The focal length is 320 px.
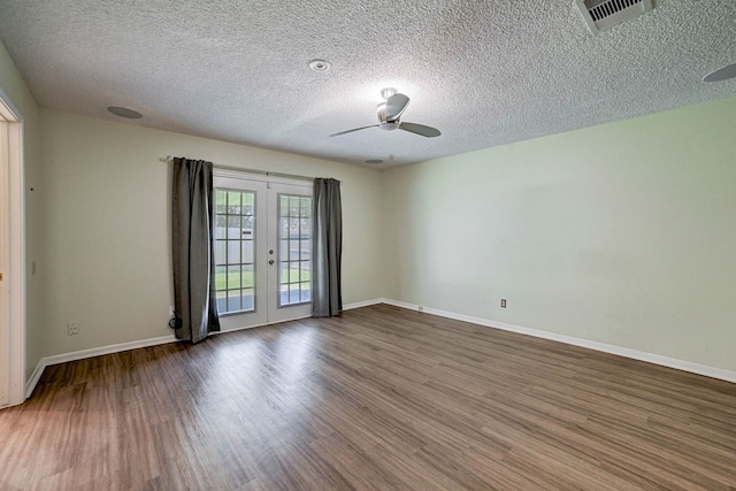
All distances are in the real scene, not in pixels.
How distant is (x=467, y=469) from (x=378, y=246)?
4.64m

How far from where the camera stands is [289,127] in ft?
12.3

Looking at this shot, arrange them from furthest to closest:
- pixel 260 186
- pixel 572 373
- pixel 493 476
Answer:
pixel 260 186 > pixel 572 373 > pixel 493 476

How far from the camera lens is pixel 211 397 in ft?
8.50

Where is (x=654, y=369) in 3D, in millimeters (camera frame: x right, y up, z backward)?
(2864, -1240, -3162)

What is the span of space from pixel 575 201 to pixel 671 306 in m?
1.44

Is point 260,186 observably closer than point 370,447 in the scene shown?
No

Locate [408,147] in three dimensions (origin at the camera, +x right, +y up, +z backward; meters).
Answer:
(0.60, 1.42, -4.62)

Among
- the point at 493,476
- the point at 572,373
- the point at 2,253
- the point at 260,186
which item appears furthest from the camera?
the point at 260,186

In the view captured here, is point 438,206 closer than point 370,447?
No

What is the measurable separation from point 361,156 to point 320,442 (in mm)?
4161

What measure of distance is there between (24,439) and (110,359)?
1471 mm

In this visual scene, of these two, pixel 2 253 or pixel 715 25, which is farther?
pixel 2 253

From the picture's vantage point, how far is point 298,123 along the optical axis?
11.9 ft

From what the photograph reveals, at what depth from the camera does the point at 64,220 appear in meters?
3.32

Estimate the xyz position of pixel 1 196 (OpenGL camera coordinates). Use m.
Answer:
(-2.72, 0.37, -2.35)

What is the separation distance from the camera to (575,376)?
9.83ft

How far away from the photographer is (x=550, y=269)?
4113 mm

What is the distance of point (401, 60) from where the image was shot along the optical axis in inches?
91.4

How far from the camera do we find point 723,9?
5.82ft

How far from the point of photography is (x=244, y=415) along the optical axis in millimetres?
2324

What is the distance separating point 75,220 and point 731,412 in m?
6.12

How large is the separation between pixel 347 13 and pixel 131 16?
1.28 meters
